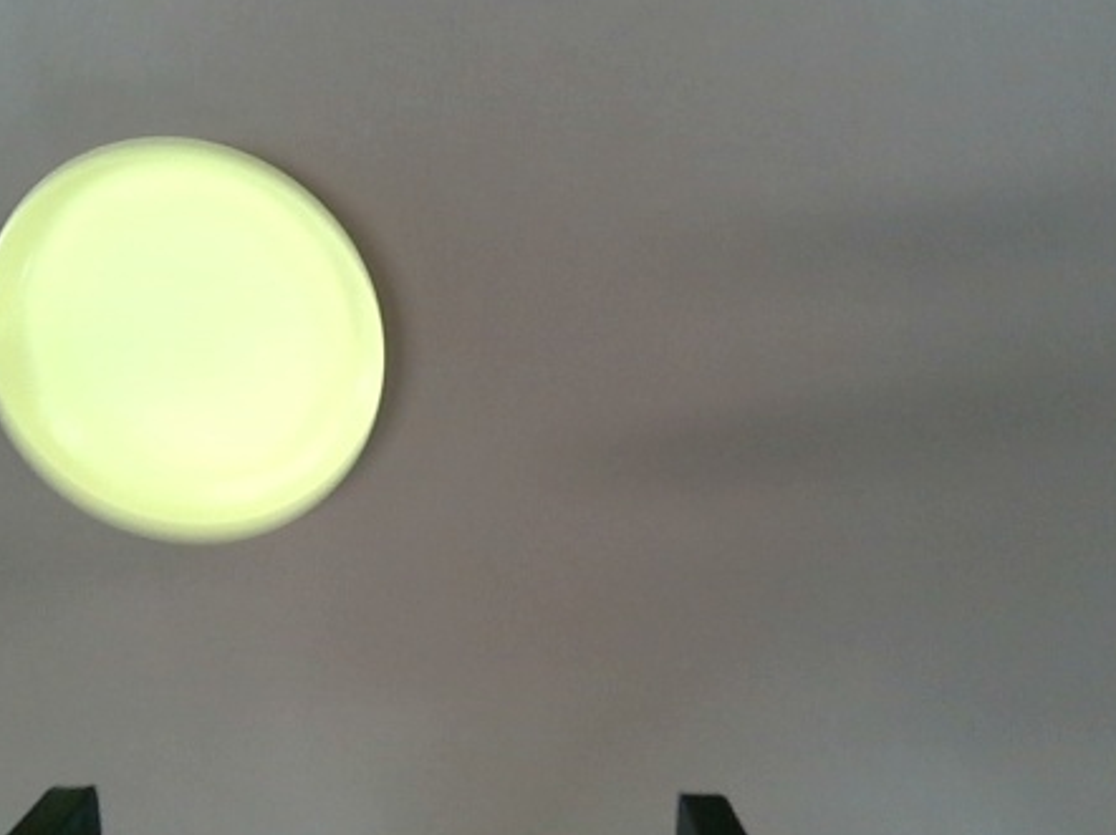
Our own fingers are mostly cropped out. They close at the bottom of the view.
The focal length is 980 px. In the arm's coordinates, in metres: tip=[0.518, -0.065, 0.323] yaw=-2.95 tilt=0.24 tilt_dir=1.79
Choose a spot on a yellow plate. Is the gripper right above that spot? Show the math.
Yellow plate: pixel (180, 331)
Going straight down, the gripper lands at: (427, 350)
Gap right in the image: about -0.114 m
Gap up in the image: about 0.013 m
Image right, in the arm's axes = (cos(yaw), sin(yaw)) = (cos(-2.95), sin(-2.95)) = (-0.982, -0.190)
Image up, in the arm's axes = (-sin(yaw), cos(yaw)) = (0.190, -0.982)
Move = gap right * image right + gap up * image up = -0.114 * (-0.982, -0.190) + 0.013 * (0.190, -0.982) = (0.114, 0.009) m
New position = tip + move = (0.518, -0.065) + (0.114, 0.009) = (0.632, -0.056) m
Distance to move = sqrt(0.114^2 + 0.009^2) = 0.114 m
Lined up (within 0.02 m)? 0.114 >= 0.02, so no
